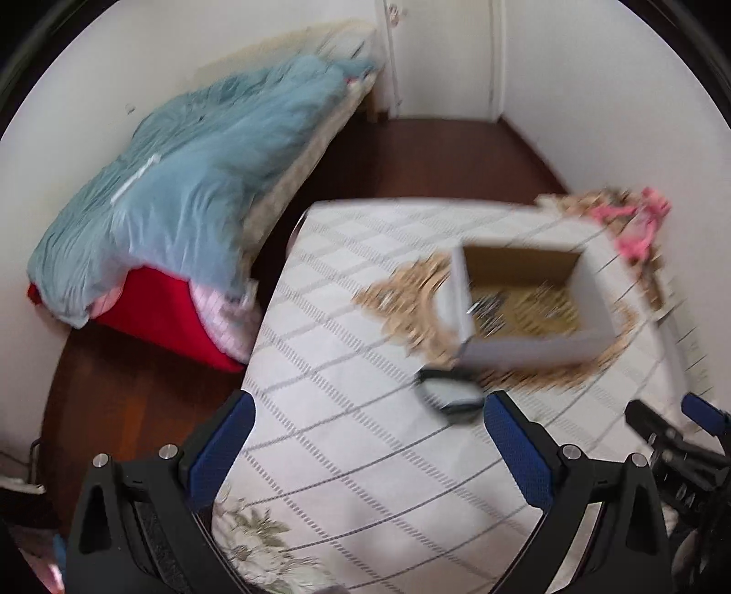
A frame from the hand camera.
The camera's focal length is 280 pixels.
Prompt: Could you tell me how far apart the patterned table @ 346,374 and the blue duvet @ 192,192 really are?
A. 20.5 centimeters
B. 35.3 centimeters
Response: B.

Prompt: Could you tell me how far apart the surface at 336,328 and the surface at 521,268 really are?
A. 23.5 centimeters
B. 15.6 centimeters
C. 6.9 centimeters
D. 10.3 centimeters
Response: A.

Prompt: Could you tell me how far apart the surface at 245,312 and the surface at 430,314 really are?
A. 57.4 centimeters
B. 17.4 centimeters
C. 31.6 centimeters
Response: C.

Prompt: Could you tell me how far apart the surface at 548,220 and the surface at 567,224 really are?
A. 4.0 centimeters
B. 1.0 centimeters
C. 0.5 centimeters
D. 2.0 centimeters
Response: A.

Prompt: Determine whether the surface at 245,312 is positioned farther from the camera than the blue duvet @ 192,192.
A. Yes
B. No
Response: A.

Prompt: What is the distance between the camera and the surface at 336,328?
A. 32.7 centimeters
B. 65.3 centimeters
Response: A.

